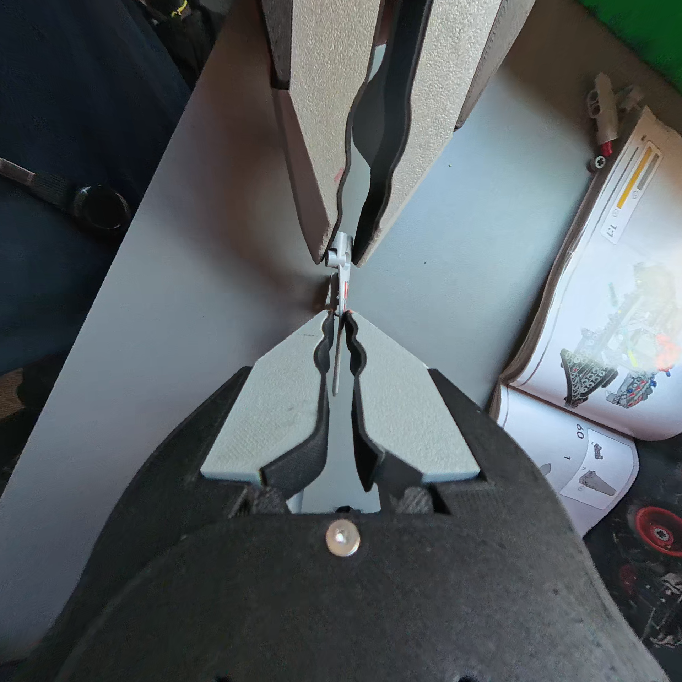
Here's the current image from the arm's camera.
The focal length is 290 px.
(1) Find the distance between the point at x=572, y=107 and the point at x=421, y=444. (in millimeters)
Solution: 240 millimeters
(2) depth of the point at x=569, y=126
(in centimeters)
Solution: 18 centimeters
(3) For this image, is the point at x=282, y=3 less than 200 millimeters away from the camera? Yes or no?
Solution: yes
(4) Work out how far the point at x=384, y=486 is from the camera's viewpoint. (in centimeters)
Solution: 7 centimeters
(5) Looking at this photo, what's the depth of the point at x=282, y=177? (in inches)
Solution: 6 inches
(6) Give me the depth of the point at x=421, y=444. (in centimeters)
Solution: 7 centimeters
